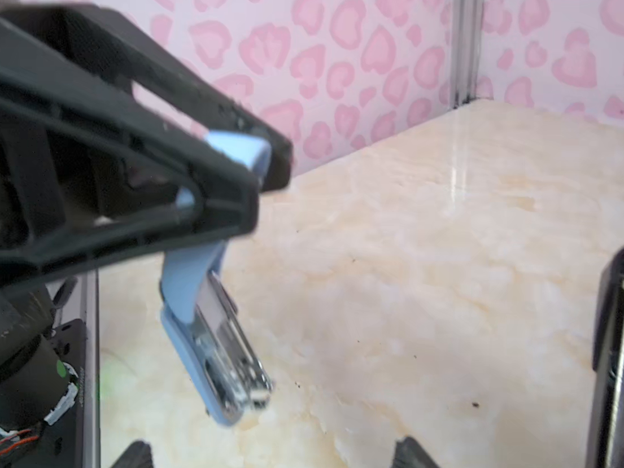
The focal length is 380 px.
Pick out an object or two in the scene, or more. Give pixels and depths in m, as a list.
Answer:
- small blue stapler (210, 337): 0.130 m

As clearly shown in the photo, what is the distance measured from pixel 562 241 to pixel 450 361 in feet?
0.603

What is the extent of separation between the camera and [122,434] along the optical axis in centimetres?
29.2

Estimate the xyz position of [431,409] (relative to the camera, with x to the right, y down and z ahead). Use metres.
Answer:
(0.083, 0.118, 0.281)

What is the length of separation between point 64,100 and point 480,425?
0.293m

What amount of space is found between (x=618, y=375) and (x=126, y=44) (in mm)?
258

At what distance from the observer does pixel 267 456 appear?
266mm

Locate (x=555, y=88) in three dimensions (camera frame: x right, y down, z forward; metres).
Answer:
(0.380, -0.215, 0.657)

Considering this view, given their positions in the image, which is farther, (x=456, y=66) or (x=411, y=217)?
(x=456, y=66)

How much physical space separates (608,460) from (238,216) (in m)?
0.223

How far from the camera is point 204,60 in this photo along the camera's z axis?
1.856 ft

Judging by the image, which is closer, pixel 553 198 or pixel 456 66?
pixel 553 198

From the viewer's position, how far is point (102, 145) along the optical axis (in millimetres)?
82

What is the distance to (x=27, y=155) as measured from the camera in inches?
3.54

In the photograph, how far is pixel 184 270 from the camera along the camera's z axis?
11.1cm

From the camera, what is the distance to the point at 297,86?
0.653 meters

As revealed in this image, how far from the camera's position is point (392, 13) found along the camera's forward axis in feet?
2.235

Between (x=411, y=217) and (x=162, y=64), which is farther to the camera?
(x=411, y=217)
